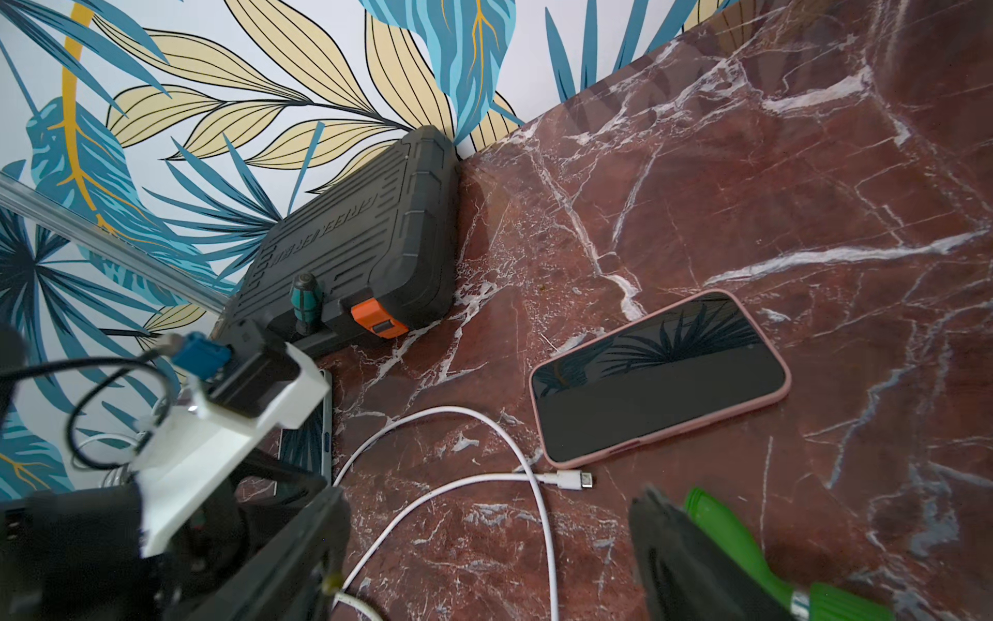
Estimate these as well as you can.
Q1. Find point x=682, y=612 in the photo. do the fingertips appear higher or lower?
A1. Higher

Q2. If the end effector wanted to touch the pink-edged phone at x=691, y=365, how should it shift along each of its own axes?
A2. 12.7 cm right, 4.2 cm down and 11.9 cm forward

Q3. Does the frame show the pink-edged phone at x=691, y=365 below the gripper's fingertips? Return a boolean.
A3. False

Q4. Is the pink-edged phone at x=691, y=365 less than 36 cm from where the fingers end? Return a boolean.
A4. True

